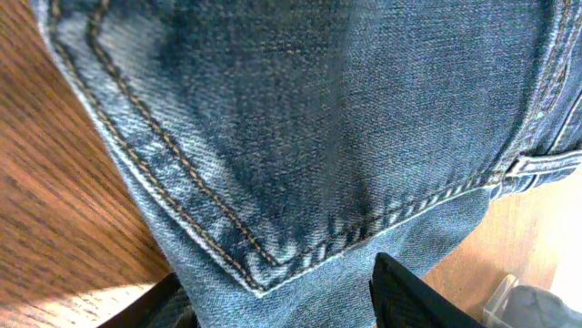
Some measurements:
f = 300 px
vertical offset of the denim near (300, 137) from the tool axis in the tool frame?
A: 4.9 centimeters down
B: 4.9 centimeters up
B
vertical offset of the container near (536, 305) from the tool axis in the tool frame?
A: 22.9 centimeters up
B: 22.9 centimeters down
B
Test item: indicate whether the container near (536, 305) is located left or right of the gripper.
A: right
B: left
A
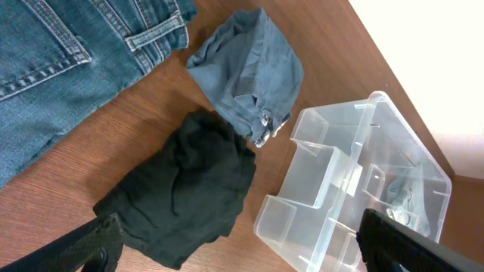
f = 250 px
Test item: indicate whether the black garment near (189, 188) is located left or right of the gripper.
A: right
B: left
B
